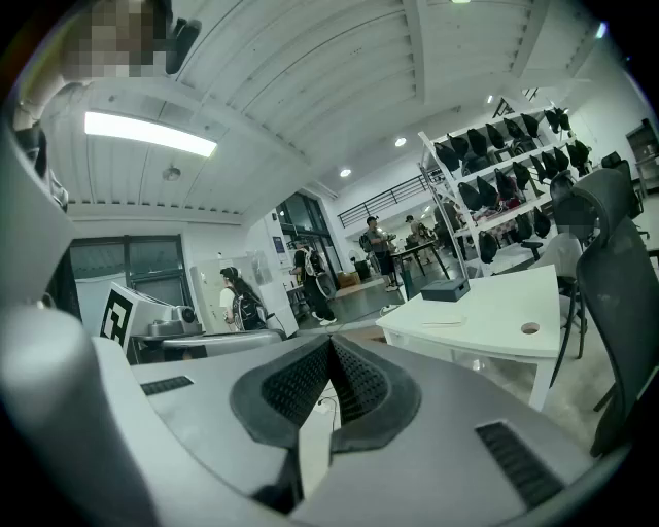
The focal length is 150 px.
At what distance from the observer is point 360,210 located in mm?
6147

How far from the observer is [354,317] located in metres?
2.516

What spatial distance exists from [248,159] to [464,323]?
8.729ft

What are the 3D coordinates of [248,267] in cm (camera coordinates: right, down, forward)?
(-146.2, 15.1, 257.4)

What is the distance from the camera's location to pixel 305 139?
6.074 feet

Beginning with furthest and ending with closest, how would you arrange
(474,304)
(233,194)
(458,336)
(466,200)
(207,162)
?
(233,194), (207,162), (466,200), (474,304), (458,336)

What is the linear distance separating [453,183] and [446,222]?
642 millimetres

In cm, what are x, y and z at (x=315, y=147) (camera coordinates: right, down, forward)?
(-23.2, -164.8, 202.7)

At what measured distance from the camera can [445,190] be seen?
1.304 metres

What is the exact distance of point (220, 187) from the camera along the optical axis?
2091 millimetres

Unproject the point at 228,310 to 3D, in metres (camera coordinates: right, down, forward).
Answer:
(-1.533, 0.771, 2.014)

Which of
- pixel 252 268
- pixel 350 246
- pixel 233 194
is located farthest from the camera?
pixel 350 246

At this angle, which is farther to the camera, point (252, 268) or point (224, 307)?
point (252, 268)

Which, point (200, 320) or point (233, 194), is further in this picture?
point (233, 194)

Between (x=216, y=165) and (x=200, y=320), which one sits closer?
(x=216, y=165)

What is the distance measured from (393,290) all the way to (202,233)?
3881 millimetres

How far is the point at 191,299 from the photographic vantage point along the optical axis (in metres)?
2.029

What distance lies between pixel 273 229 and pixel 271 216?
37.7cm

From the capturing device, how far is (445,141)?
3.263ft

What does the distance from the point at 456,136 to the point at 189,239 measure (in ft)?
12.354

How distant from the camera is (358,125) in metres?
1.779

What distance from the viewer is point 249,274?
2.547m

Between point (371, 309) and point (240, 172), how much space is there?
120.50 inches
